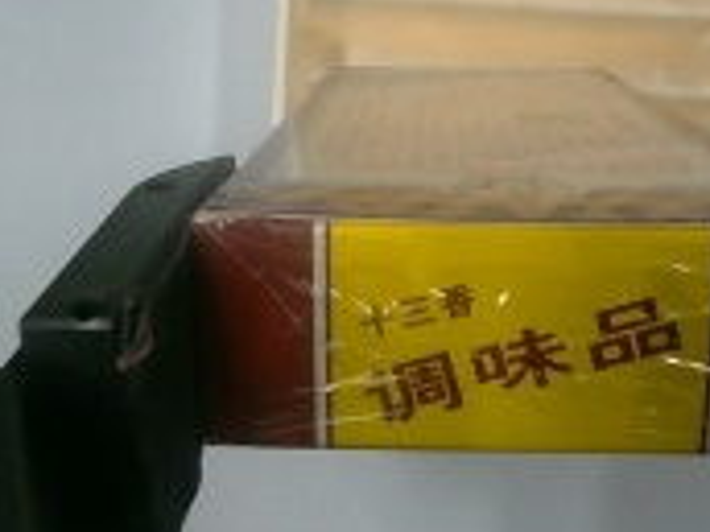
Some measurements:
<question>Estimate the distance between the camera and the spot at (x=476, y=270). (Unit: cm) Number only.</question>
<answer>7.8</answer>
<question>Quick one: how much further out is the spot at (x=394, y=47) than the spot at (x=406, y=228)? (Unit: cm) Number only.</question>
<answer>18.1</answer>
<question>Is the spot at (x=357, y=282) nearer than 10cm to the camera or not? Reply YES or NO.</question>
<answer>YES</answer>
<question>camera to the spot at (x=485, y=476) distance pls
(Unit: cm) Number only.</question>
<answer>32.0</answer>
<question>quick q: the spot at (x=125, y=323) under 5cm from the cam? Reply YES or NO.</question>
<answer>NO</answer>
<question>Distance of the spot at (x=220, y=385) from the lens? (Unit: cm) Number only.</question>
<answer>8.6</answer>
<question>Report the point-to-point distance between the spot at (x=485, y=476) and the spot at (x=357, y=282). (Unit: cm) Number only.</question>
<answer>25.6</answer>
